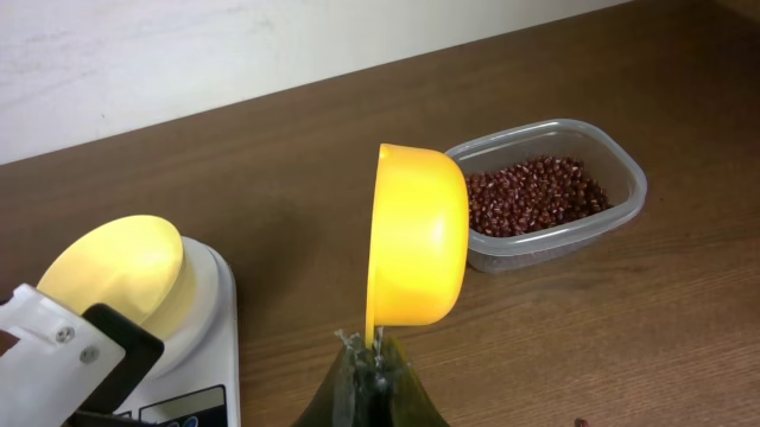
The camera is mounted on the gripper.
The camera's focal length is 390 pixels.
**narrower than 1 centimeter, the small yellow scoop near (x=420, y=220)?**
No

